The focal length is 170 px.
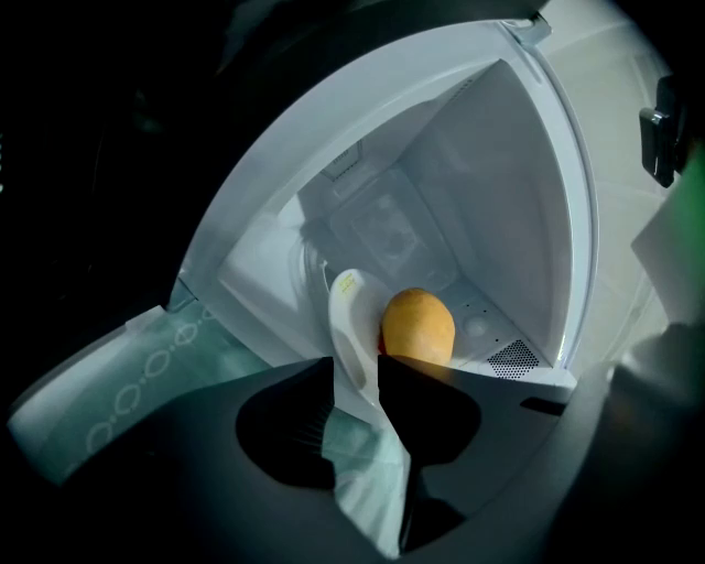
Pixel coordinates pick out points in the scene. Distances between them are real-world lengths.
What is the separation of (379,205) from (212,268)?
291 millimetres

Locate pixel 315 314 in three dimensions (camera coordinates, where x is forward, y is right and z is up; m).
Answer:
(0.126, -0.031, -0.027)

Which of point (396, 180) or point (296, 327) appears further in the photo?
point (396, 180)

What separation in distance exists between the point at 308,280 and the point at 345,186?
19.7cm

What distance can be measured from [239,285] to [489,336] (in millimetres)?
323

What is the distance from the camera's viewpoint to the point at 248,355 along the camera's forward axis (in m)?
0.111

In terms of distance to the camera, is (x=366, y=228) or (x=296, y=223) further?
(x=366, y=228)

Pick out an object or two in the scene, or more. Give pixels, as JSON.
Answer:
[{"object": "white plate", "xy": [350, 321]}]

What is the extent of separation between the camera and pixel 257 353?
0.099 metres

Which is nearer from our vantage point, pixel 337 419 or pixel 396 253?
pixel 337 419

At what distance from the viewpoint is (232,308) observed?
0.085 meters

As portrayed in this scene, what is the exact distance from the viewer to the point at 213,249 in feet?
0.219

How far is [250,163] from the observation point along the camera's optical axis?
47 millimetres

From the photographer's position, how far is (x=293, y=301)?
11.4 centimetres

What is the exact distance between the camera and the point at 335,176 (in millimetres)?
216

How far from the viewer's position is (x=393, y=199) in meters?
0.297

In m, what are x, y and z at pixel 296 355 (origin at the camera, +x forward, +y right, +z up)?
(0.104, -0.040, -0.051)

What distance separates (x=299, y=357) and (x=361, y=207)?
0.273 metres
